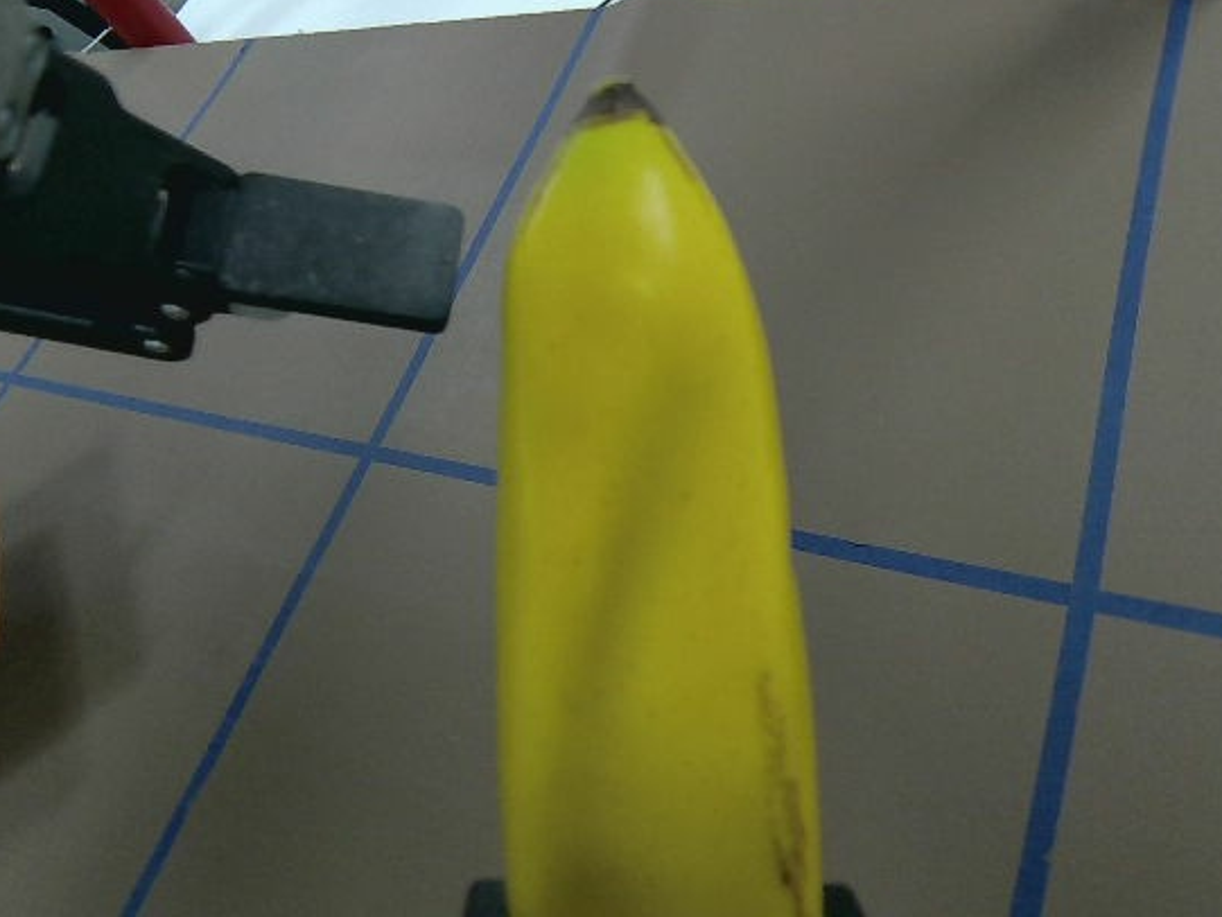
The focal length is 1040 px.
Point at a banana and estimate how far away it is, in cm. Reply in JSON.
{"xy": [656, 723], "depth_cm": 12.4}
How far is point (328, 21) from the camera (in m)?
1.20
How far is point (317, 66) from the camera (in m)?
0.94
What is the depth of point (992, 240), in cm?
54.5
